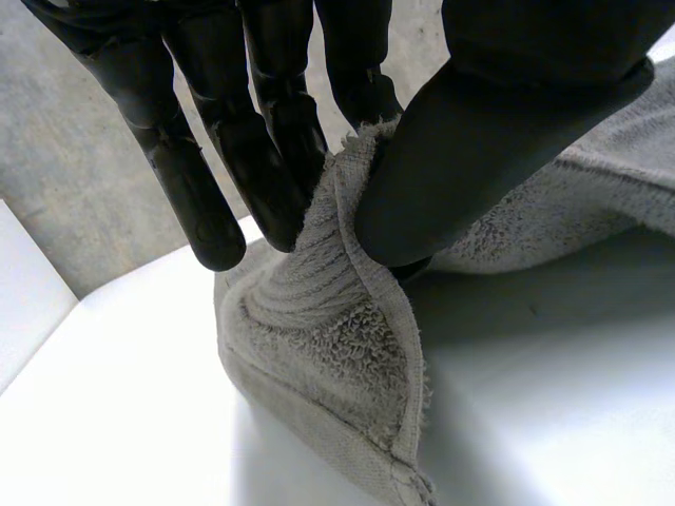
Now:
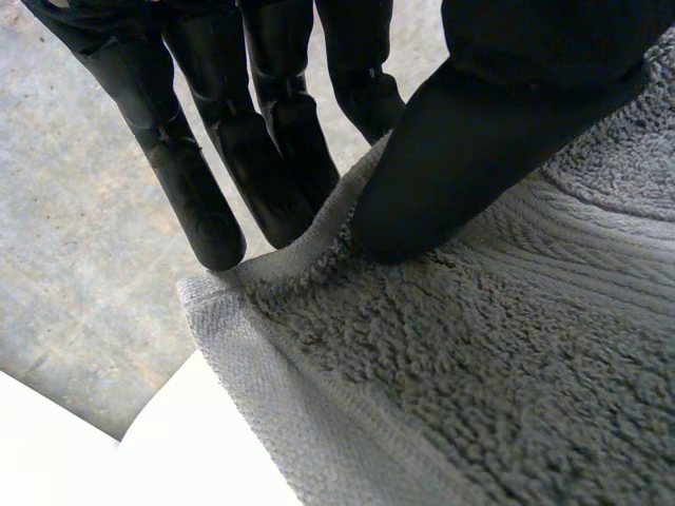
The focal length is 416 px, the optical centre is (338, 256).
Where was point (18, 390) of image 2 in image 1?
[15, 226]
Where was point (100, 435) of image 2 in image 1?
[66, 289]
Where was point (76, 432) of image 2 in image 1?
[48, 278]
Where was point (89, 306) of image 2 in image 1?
[95, 183]
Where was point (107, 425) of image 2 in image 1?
[74, 284]
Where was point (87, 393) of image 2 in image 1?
[67, 252]
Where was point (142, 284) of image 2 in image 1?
[145, 182]
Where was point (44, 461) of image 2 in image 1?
[19, 287]
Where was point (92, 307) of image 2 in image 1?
[97, 184]
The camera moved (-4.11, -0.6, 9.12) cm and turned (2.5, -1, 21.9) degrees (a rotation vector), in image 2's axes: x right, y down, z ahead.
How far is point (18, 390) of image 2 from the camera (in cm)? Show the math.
In image 1: (15, 226)
Lens distortion: small
Corrected for the turn = (15, 226) rotated by (-2.5, 1, -21.9) degrees = (40, 364)
Shift in y = 364 - 390 = -26 px
Pixels from centre = 364 - 256 = 108 px
Depth = (focal length * move down - pixels from centre * move ahead) / shift = (416 * (-0.6) - 108 * 9.12) / (-26) = (-249.6 - 984.96) / (-26) = -1234.56 / (-26) = 47.5 cm
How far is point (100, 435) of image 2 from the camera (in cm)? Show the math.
In image 1: (66, 289)
Lens distortion: small
Corrected for the turn = (66, 289) rotated by (-2.5, 1, -21.9) degrees = (109, 404)
Shift in y = 404 - 435 = -31 px
Pixels from centre = 404 - 256 = 148 px
Depth = (focal length * move down - pixels from centre * move ahead) / shift = (416 * (-0.6) - 148 * 9.12) / (-31) = (-249.6 - 1349.76) / (-31) = -1599.36 / (-31) = 51.6 cm
